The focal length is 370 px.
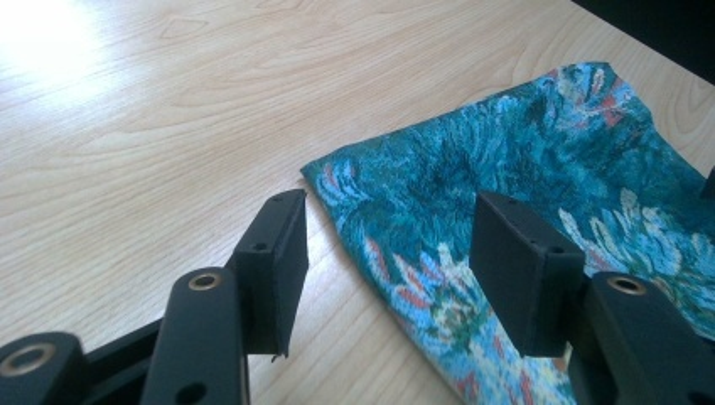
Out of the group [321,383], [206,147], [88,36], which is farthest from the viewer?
[88,36]

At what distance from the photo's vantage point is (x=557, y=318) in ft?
0.243

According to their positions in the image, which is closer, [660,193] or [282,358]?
[282,358]

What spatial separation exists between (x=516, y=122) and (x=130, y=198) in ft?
0.638

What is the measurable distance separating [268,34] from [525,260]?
0.220 m

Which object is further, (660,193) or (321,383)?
(660,193)

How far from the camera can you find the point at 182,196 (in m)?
0.162

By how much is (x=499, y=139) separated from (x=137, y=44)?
0.687ft

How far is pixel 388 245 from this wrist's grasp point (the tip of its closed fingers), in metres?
0.047

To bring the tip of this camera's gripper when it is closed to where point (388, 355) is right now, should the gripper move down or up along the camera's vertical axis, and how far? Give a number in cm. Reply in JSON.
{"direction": "down", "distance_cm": 5.3}

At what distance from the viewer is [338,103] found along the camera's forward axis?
0.704ft

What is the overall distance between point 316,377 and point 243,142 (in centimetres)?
11.5

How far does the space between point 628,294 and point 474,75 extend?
227 mm

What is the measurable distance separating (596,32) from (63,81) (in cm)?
41.4

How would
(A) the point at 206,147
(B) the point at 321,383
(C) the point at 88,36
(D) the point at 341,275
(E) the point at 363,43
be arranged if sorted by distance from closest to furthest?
(B) the point at 321,383, (D) the point at 341,275, (A) the point at 206,147, (C) the point at 88,36, (E) the point at 363,43

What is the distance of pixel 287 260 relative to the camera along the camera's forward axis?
0.265 ft

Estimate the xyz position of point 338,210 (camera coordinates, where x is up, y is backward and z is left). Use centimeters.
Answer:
(-0.3, -16.3, 0.8)

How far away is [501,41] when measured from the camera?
11.56 inches

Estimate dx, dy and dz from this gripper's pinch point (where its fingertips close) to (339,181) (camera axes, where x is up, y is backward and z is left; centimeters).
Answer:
(1.7, -5.3, 1.7)

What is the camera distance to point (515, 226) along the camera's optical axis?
80 millimetres

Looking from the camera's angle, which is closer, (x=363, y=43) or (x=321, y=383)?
(x=321, y=383)

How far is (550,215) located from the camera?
0.636 feet

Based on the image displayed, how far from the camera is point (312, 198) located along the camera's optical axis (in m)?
0.176

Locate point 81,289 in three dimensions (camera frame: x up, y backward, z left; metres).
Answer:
(-0.032, -0.134, 0.102)

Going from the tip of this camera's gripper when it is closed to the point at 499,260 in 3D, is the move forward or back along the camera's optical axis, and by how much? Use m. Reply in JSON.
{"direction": "back", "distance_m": 0.028}

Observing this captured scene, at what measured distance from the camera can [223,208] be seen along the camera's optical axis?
163 mm

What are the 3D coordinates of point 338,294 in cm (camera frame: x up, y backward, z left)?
(-3.9, -15.4, 0.8)
